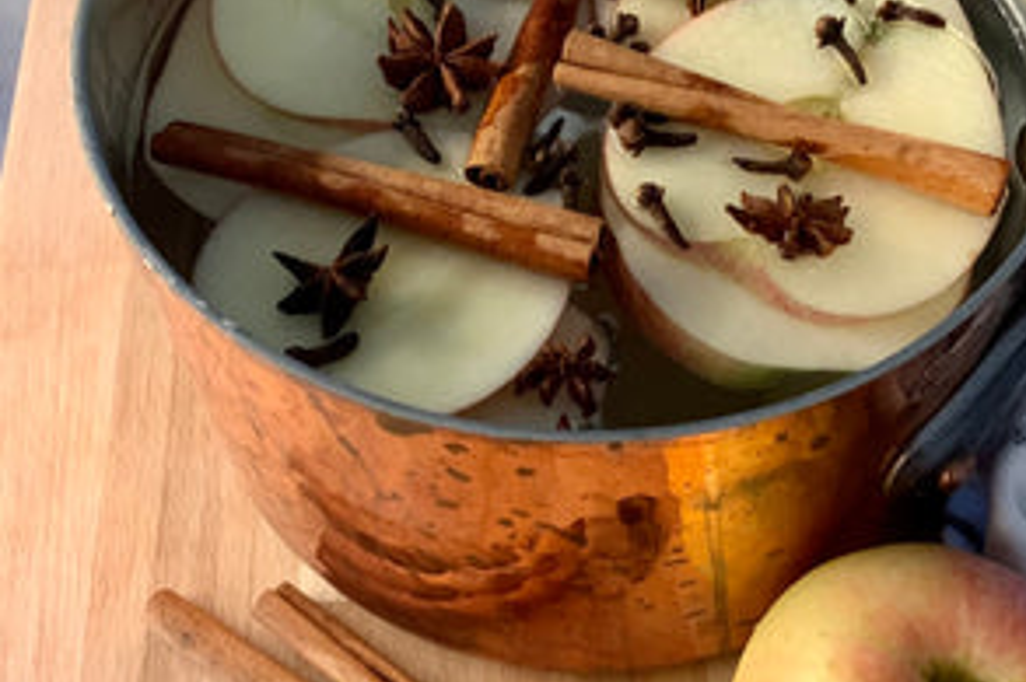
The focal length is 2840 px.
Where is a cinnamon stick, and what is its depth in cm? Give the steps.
Position in the image: (779, 124)
Edge pixels: (562, 57), (1003, 190)
Size in the image = √((1003 − 562)² + (190 − 57)²) = 461 px
Physical size ≈ 8.4 cm
Distance = focal length × physical size ÷ size in the image = 2840 × 8.4 ÷ 461 = 51.7 cm
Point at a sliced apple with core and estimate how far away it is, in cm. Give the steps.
Position in the image: (880, 215)
Edge pixels: (698, 368), (894, 26)
Size in the image = √((894 − 698)² + (368 − 26)²) = 394 px
Physical size ≈ 7.2 cm
Distance = focal length × physical size ÷ size in the image = 2840 × 7.2 ÷ 394 = 51.9 cm
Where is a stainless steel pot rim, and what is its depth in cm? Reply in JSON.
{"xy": [583, 435], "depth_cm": 45.2}
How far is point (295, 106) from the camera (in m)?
0.535
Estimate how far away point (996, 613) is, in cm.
49.8
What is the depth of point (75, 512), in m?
0.567
